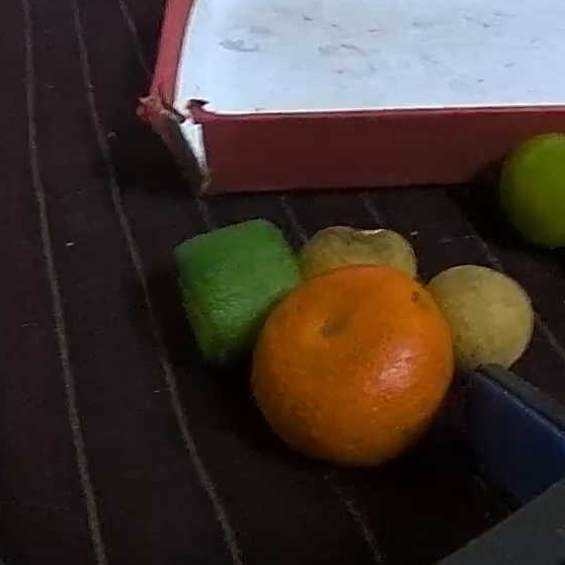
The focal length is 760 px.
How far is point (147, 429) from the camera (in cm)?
16.7
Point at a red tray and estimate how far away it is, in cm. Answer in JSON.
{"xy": [503, 27], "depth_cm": 32.9}
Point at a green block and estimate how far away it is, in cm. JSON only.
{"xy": [234, 288], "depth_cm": 17.3}
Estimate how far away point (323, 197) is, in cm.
23.5
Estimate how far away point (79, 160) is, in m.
0.261
